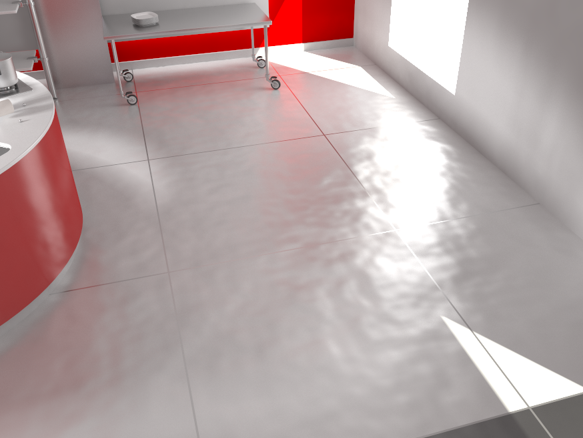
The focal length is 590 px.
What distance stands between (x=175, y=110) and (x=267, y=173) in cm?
152

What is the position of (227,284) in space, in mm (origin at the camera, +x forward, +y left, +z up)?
(3499, 377, -389)

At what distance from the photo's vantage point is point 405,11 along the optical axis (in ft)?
19.7

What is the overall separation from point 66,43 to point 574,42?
4.62 m

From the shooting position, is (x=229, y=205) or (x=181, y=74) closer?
(x=229, y=205)

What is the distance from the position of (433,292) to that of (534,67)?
176 centimetres

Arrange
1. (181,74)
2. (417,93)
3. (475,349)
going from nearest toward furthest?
1. (475,349)
2. (417,93)
3. (181,74)

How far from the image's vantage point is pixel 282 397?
111 inches

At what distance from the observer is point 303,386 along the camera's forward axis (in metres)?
2.86

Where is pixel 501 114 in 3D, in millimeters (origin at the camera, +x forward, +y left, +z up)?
(4435, -1582, 784)

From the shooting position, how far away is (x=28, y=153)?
10.1 ft

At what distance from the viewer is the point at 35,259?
3.23m

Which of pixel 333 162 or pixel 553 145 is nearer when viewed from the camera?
pixel 553 145

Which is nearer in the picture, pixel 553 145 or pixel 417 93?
pixel 553 145

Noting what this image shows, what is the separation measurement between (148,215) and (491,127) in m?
2.69

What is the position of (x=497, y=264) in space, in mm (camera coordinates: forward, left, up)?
(3616, -1267, -276)

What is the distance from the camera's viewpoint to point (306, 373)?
2928 mm

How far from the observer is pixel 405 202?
166 inches

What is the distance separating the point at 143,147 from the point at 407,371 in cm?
306

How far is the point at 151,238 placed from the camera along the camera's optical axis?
3907 mm

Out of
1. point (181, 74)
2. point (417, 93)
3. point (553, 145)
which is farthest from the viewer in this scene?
point (181, 74)

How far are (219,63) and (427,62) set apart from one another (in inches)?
92.1

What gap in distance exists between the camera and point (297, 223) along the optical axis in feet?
13.2
